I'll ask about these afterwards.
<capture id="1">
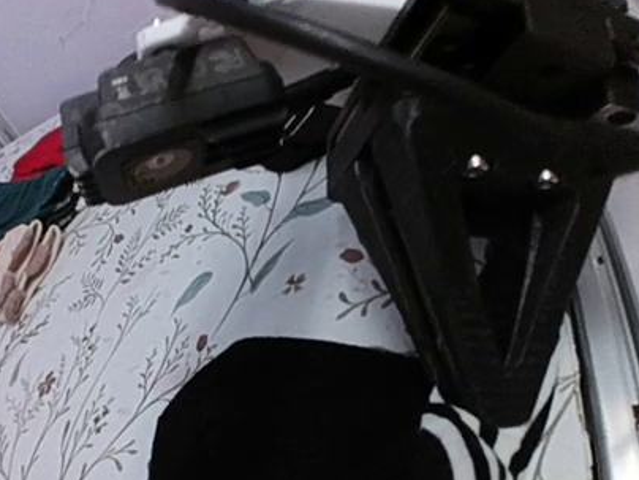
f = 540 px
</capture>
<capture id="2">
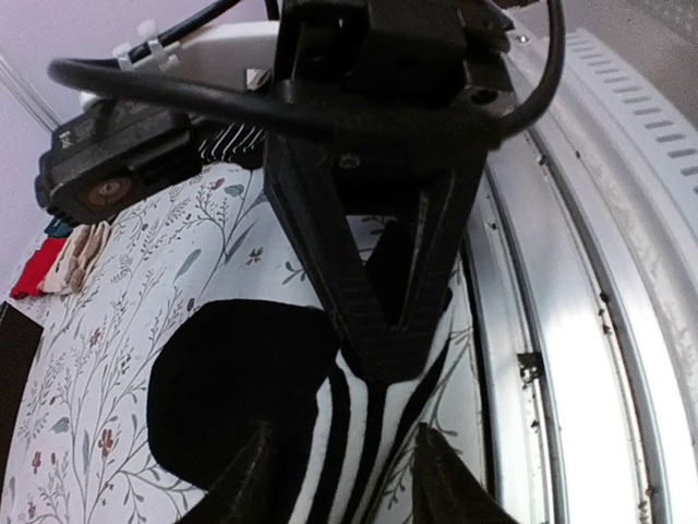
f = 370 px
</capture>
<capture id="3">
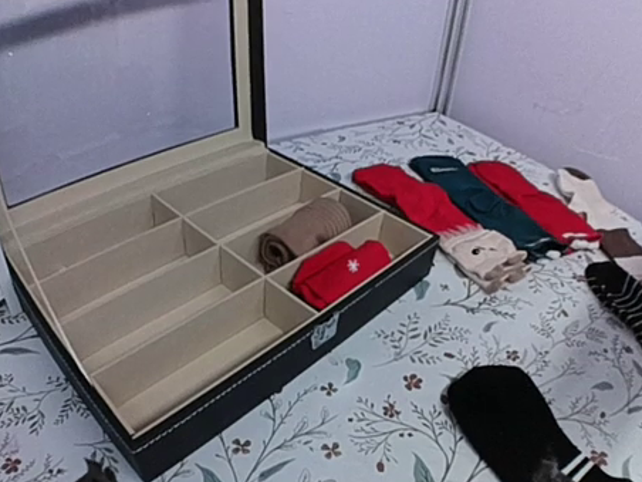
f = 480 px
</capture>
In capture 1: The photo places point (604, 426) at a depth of 0.123 m.
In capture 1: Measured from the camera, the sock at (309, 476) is 0.145 m away.
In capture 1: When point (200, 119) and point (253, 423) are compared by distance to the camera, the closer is point (200, 119).
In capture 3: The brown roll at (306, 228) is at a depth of 0.442 m.
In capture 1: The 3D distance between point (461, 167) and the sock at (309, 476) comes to 0.095 m.
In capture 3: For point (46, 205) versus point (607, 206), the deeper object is point (607, 206).
